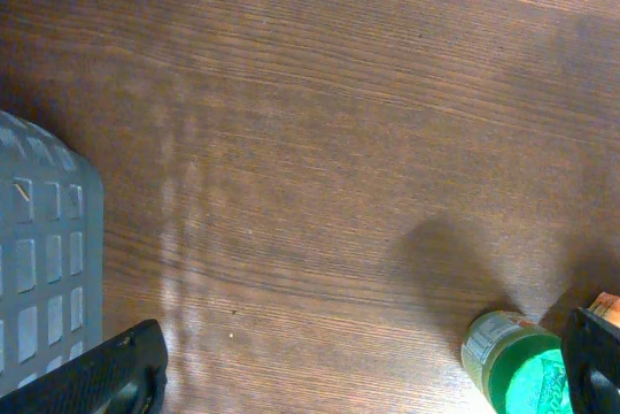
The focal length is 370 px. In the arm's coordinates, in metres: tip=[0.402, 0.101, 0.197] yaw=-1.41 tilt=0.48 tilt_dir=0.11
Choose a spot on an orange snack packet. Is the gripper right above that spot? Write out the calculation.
Orange snack packet: pixel (613, 308)
Spot straight below the gripper: (346, 254)
Offset right in the image ≈ 0.207 m
Offset up in the image ≈ -0.038 m
Image right, in the arm's axes = (cos(yaw), sin(yaw)) = (cos(-1.41), sin(-1.41)) = (0.160, -0.987)
Image up, in the arm's axes = (-sin(yaw), cos(yaw)) = (0.987, 0.160)
Move = offset right × image right + offset up × image up = 0.207 × (0.160, -0.987) + (-0.038) × (0.987, 0.160) = (-0.004, -0.210) m
Target = tip + move = (0.402, 0.101) + (-0.004, -0.210) = (0.398, -0.109) m
Distance to move = √((-0.004)² + (-0.210)²) = 0.210 m
Lined up (within 0.02 m)? 0.210 ≥ 0.02, so no
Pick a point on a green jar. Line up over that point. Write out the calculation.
Green jar: pixel (511, 350)
Spot straight below the gripper: (346, 254)
Offset right in the image ≈ 0.106 m
Offset up in the image ≈ -0.053 m
Image right, in the arm's axes = (cos(yaw), sin(yaw)) = (cos(-1.41), sin(-1.41)) = (0.160, -0.987)
Image up, in the arm's axes = (-sin(yaw), cos(yaw)) = (0.987, 0.160)
Move = offset right × image right + offset up × image up = 0.106 × (0.160, -0.987) + (-0.053) × (0.987, 0.160) = (-0.035, -0.113) m
Target = tip + move = (0.402, 0.101) + (-0.035, -0.113) = (0.367, -0.012) m
Distance to move = √((-0.035)² + (-0.113)²) = 0.118 m
Lined up already (within 0.02 m)? 0.118 ≥ 0.02, so no
